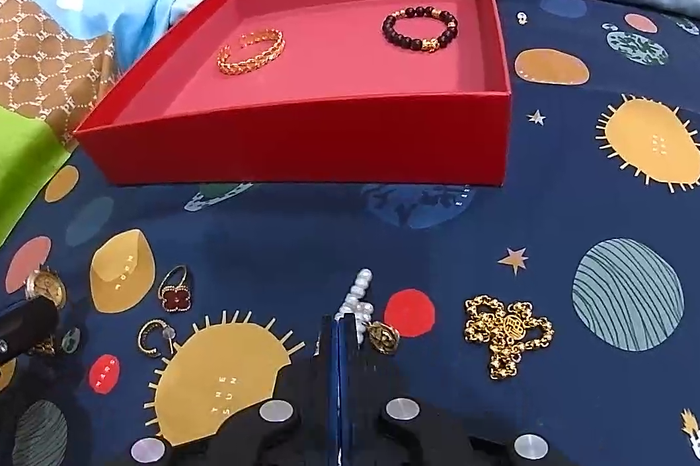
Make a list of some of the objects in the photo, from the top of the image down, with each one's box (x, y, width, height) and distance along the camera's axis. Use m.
1. black bead bracelet: [382, 6, 76, 46], 0.272 m
2. gold bracelet: [217, 28, 68, 48], 0.299 m
3. gold ring: [158, 265, 34, 48], 0.179 m
4. white pearl bracelet: [335, 269, 39, 76], 0.149 m
5. gold chain necklace: [464, 295, 90, 85], 0.138 m
6. gold ring: [366, 321, 35, 34], 0.144 m

